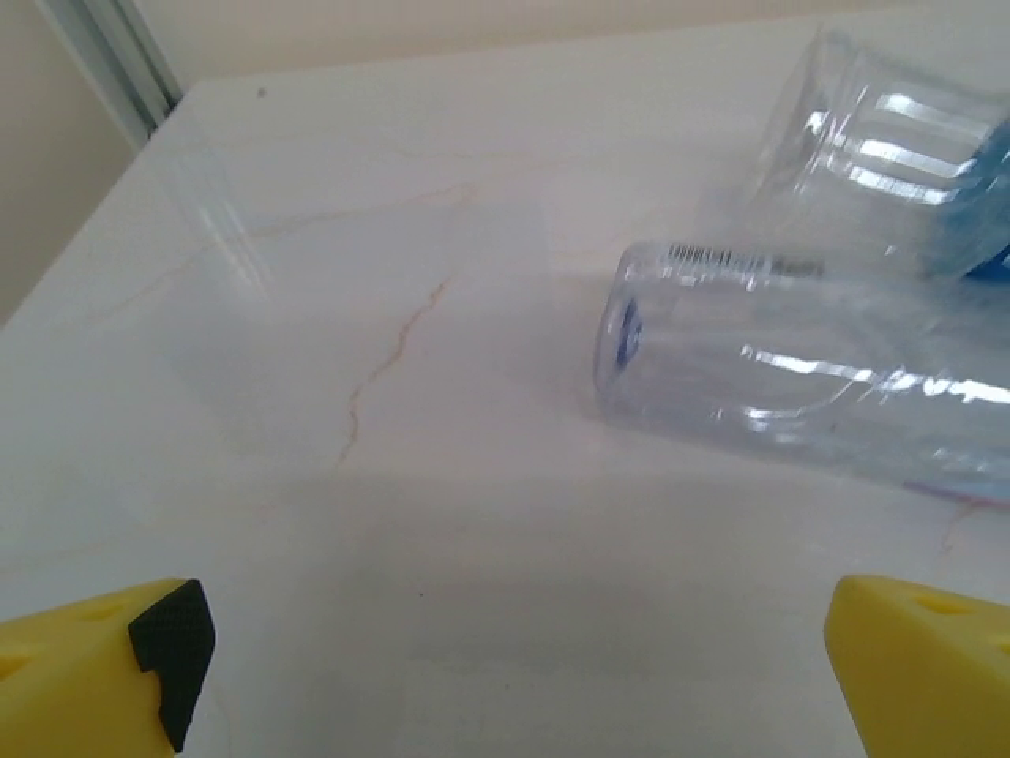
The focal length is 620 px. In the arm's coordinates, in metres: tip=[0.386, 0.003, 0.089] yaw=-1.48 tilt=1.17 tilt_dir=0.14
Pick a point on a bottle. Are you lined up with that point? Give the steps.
Bottle: pixel (742, 351)
Where the gripper would land if lowered straight down: (550, 725)
Error right in the image ≈ 0.056 m
Error up in the image ≈ 0.075 m
Image right, in the arm's axes = (cos(yaw), sin(yaw)) = (cos(-1.48), sin(-1.48)) = (0.091, -0.996)
Image up, in the arm's axes = (-sin(yaw), cos(yaw)) = (0.996, 0.091)
Move = error right × image right + error up × image up = 0.056 × (0.091, -0.996) + 0.075 × (0.996, 0.091) = (0.080, -0.049) m
New position = tip + move = (0.386, 0.003) + (0.080, -0.049) = (0.466, -0.046) m
Distance to move = √(0.080² + (-0.049)²) = 0.094 m
Lined up (within 0.02 m)? 0.094 ≥ 0.02, so no
